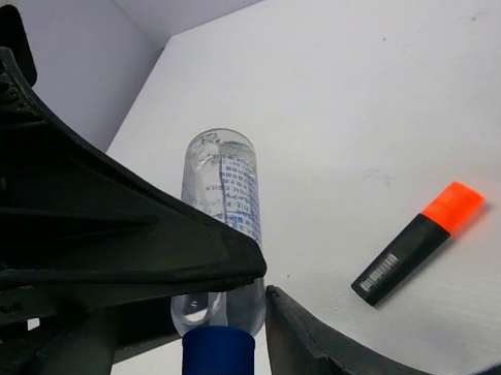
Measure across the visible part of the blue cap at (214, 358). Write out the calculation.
True size ≈ 2.1 cm
Endpoints: (182, 358), (253, 359)
Size in pixels = √((253 - 182)² + (359 - 358)²) = 71 px
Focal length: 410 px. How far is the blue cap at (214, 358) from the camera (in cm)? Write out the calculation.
Distance = focal length · true size / size in pixels = 410 · 2.1 / 71 = 12.1 cm
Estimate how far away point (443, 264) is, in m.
0.278
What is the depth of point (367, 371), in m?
0.075
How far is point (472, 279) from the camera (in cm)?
26.2
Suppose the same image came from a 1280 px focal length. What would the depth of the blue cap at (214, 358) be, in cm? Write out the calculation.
Distance = focal length · true size / size in pixels = 1280 · 2.1 / 71 = 37.9 cm
